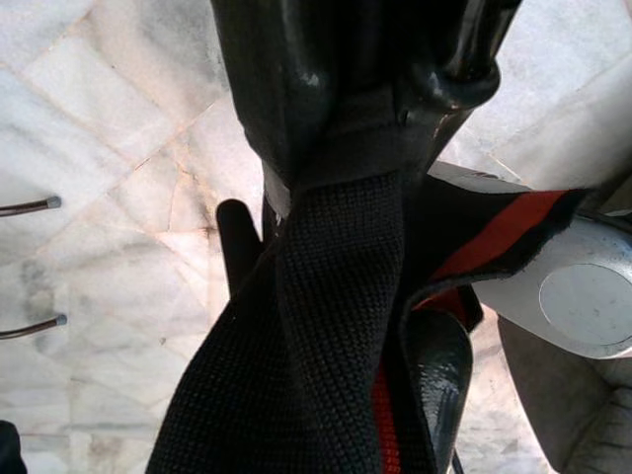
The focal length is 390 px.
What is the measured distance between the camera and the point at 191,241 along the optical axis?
102.5 cm

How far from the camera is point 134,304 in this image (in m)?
1.15

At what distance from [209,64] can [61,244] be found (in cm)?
60.2

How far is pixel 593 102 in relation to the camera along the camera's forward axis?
0.86 metres

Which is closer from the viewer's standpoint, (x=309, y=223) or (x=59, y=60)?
(x=309, y=223)

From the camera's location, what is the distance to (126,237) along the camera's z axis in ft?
3.27

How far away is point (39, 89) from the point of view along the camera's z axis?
2.525 ft

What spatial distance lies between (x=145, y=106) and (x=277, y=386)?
86.8 centimetres

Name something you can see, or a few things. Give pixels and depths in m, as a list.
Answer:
- black fabric (340, 257): 0.062 m

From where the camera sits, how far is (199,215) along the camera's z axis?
98.7 cm

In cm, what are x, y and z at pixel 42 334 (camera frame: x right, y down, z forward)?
(-82.7, 27.6, 119.4)

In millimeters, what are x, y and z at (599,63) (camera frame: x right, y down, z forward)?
(594, -375, 814)

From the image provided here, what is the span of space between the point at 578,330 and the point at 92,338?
131.5 centimetres

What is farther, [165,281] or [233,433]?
[165,281]

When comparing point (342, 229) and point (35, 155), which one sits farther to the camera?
point (35, 155)

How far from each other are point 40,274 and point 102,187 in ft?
1.16

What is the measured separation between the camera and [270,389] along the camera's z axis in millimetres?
66

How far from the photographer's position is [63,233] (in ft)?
3.20
